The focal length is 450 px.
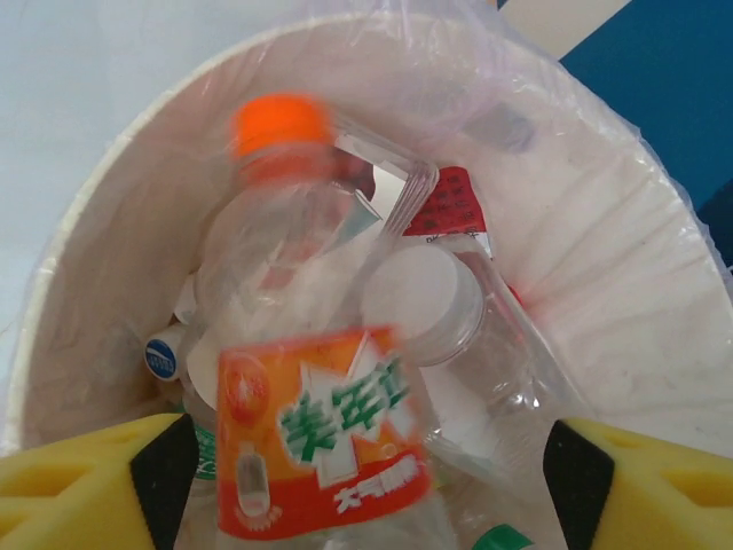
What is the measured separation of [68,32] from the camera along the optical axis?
1.316ft

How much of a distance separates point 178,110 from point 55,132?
0.333 meters

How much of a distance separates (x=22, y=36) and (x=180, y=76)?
0.127 m

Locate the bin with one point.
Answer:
(102, 264)

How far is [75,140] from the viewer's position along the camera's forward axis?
383mm

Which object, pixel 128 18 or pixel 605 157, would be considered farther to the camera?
pixel 128 18

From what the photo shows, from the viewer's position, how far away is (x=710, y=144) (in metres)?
0.253

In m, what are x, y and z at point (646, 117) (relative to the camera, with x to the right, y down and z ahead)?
(0.185, -0.103, 0.292)

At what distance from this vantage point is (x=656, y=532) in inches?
2.37

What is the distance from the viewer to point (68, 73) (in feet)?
1.289

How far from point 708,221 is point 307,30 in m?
0.242

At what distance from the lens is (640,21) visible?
0.303 metres

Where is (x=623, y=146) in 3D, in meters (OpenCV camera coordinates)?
(0.119, -0.059, 0.205)

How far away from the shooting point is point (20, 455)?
0.232 ft

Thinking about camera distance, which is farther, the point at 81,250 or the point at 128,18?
the point at 128,18

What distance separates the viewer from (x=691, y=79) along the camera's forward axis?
0.268 metres

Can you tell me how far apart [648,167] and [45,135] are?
0.438 meters

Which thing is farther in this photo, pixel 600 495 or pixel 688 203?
pixel 688 203
